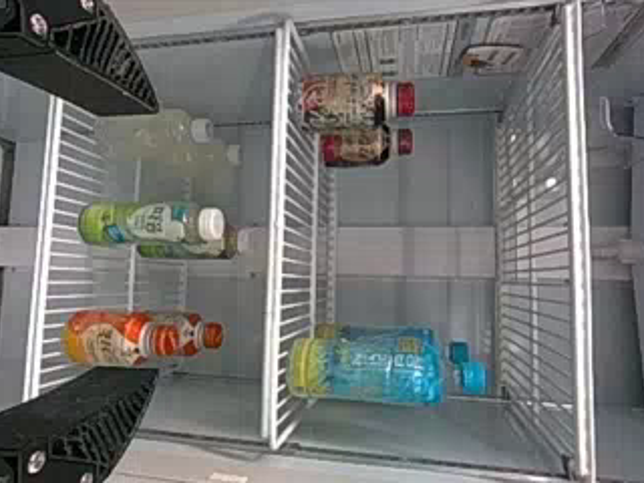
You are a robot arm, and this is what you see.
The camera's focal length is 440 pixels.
shallower of the spot at pixel [192, 83] and the spot at pixel [397, 168] ... the spot at pixel [192, 83]
depth of the spot at pixel [282, 105] ... 44.9 centimetres
spatial distance the spot at pixel [282, 105] to the spot at pixel [602, 383] ... 64.0 centimetres
the spot at pixel [602, 383] compared to the spot at pixel [272, 337], nearer ... the spot at pixel [272, 337]
3D distance between the spot at pixel [397, 168] and the spot at pixel [272, 337] ... 45.5 centimetres
the spot at pixel [218, 284] camera range ... 81.2 centimetres
the spot at pixel [636, 111] / the spot at pixel [218, 284] distance ... 74.4 centimetres
the spot at pixel [636, 111] range from camera ... 66.7 centimetres
